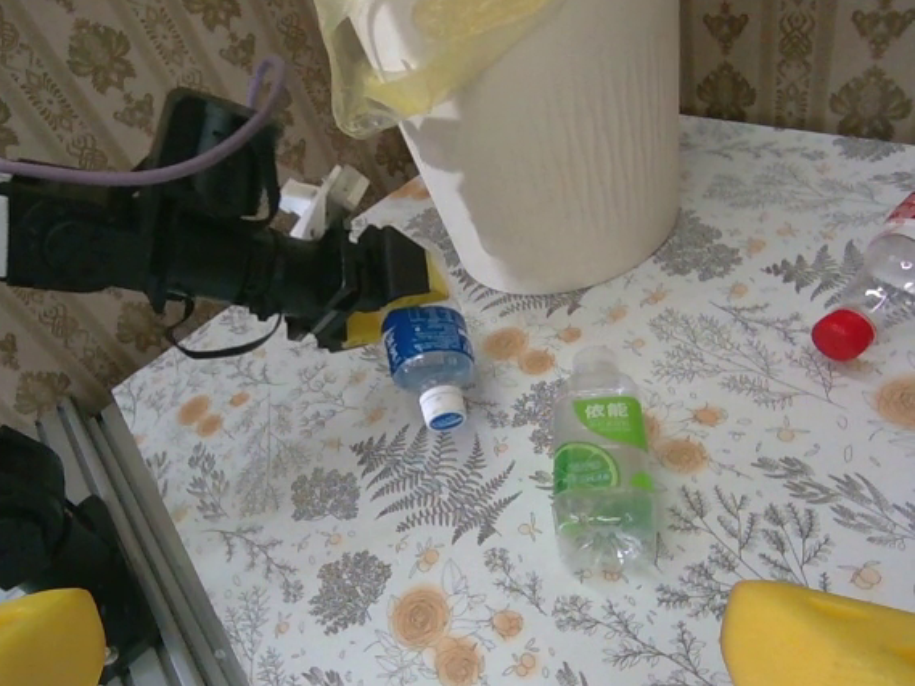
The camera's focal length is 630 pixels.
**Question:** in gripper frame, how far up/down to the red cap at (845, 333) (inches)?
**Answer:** Down: 2.8 in

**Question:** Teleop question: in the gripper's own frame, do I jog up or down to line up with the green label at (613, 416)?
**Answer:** Down

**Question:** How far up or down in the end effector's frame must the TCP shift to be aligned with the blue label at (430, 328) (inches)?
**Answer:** Down: 3.6 in

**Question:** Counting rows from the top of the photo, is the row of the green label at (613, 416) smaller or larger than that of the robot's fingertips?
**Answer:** Smaller

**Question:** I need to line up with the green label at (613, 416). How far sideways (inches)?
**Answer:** Right: 5.2 in

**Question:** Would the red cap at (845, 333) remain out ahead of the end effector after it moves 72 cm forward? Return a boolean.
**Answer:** False

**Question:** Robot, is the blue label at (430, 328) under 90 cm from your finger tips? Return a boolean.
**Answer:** True

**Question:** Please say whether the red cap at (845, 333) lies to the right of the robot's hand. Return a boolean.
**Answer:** True

